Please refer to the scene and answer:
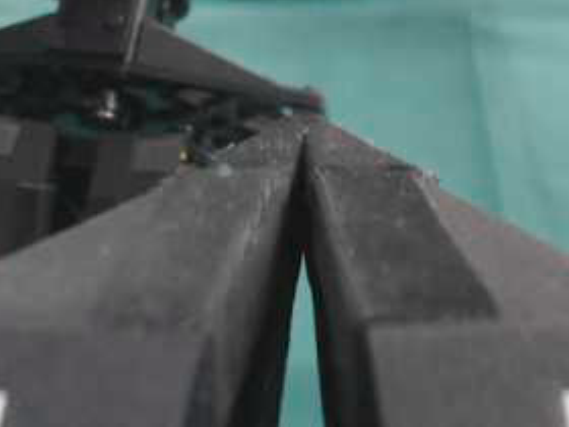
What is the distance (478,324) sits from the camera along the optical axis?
63 millimetres

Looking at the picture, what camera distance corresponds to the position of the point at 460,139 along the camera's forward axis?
1.822 feet

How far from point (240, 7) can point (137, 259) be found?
1.855ft

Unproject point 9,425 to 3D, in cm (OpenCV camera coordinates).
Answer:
(-1.2, 0.9, 5.6)

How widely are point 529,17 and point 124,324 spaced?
58.3cm

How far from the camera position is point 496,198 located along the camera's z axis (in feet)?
1.716

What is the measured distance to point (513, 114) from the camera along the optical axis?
22.39 inches

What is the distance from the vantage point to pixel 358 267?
2.94 inches

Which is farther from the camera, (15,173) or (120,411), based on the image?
(15,173)

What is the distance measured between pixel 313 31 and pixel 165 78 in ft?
0.869

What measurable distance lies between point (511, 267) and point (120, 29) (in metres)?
0.291

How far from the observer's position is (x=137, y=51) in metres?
0.358

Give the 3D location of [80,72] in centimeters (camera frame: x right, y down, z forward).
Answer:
(-5.6, -3.9, 35.6)

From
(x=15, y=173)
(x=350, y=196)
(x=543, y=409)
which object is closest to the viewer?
(x=543, y=409)

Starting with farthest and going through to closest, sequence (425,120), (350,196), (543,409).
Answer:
(425,120)
(350,196)
(543,409)

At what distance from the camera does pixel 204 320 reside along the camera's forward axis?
0.066 meters

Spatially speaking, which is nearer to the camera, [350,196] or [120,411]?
[120,411]

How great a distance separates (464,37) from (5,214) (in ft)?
1.078

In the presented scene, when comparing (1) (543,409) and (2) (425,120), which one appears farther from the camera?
(2) (425,120)

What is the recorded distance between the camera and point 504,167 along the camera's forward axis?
54.0 cm

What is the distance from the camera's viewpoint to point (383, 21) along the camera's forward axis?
62.0 centimetres

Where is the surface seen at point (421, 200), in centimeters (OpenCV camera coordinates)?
(0.9, -0.1, 9.0)
